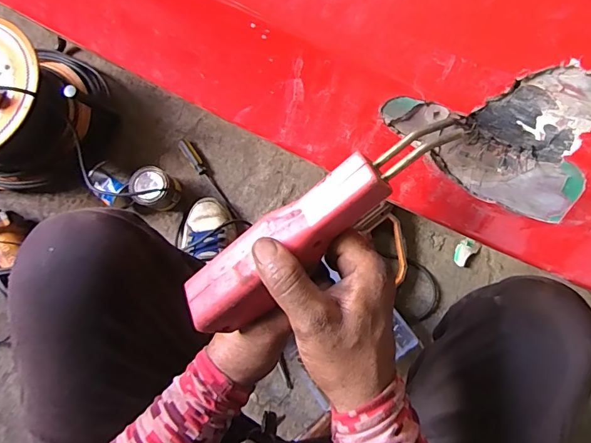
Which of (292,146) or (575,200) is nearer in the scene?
(575,200)

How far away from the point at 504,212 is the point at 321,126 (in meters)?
0.156

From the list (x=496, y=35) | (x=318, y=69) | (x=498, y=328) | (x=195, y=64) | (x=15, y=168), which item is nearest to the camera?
(x=496, y=35)

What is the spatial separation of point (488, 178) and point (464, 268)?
21.40 inches

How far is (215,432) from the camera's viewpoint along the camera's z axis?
1.168 ft

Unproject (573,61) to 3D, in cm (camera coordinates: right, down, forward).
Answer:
(16.8, -9.7, 22.9)

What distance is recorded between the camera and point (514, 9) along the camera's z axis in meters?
0.225

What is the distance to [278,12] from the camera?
0.262 m

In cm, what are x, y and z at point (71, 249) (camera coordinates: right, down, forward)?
(-18.0, 2.1, 35.8)

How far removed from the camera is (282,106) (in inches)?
12.56

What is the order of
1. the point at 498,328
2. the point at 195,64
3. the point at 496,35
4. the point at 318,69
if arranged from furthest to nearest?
the point at 498,328 → the point at 195,64 → the point at 318,69 → the point at 496,35

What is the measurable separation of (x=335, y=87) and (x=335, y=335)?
0.537 feet

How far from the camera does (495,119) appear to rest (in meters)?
0.252

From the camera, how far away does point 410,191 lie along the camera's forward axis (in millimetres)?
325

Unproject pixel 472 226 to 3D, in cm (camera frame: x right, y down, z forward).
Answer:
(14.4, 0.3, 32.7)

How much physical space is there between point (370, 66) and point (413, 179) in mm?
100

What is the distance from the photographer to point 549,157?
25.8cm

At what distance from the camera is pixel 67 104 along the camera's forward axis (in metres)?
0.848

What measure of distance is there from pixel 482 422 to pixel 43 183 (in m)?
0.917

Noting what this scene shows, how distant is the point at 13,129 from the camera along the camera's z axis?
74.2cm

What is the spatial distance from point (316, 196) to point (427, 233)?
1.939 feet

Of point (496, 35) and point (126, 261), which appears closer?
point (496, 35)

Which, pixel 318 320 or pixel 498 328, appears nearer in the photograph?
pixel 318 320
